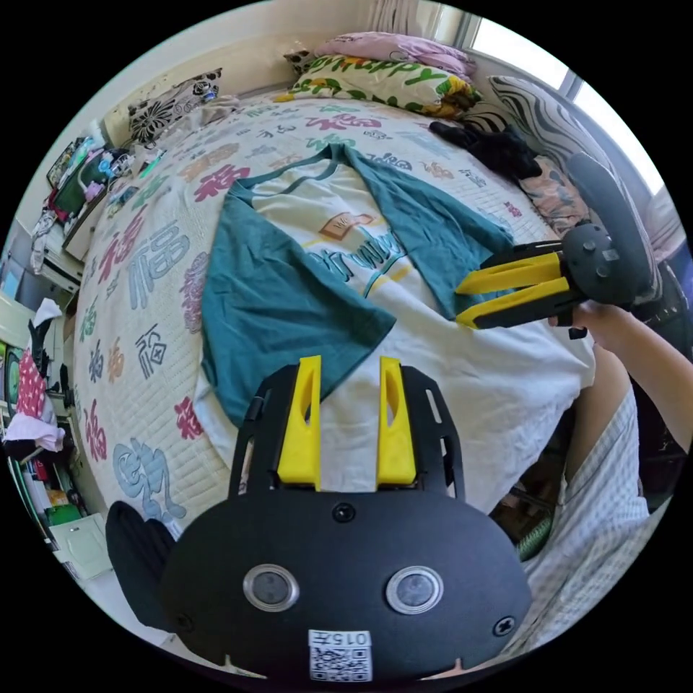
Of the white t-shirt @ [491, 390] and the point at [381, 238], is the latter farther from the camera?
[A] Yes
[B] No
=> [A]
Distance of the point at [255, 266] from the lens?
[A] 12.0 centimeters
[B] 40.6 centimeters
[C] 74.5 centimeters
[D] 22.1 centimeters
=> [D]
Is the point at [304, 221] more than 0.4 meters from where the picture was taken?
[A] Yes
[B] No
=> [B]
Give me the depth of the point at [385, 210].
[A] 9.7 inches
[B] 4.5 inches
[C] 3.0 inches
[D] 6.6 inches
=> [A]
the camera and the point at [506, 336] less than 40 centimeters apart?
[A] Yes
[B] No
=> [A]
